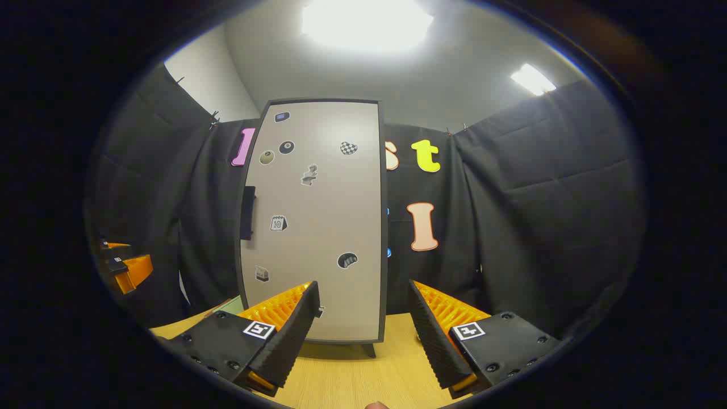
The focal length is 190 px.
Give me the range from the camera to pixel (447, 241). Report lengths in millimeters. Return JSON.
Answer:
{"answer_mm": 937}
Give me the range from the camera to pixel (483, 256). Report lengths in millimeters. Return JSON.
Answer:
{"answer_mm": 781}
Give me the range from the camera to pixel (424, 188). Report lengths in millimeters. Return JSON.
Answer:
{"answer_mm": 1058}
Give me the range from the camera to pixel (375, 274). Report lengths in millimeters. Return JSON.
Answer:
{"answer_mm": 396}
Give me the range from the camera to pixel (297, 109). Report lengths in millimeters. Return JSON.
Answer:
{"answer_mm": 451}
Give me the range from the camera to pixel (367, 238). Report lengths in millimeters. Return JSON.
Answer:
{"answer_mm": 407}
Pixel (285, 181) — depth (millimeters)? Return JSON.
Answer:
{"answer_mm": 410}
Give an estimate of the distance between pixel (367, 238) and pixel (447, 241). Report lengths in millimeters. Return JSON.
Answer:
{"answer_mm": 713}
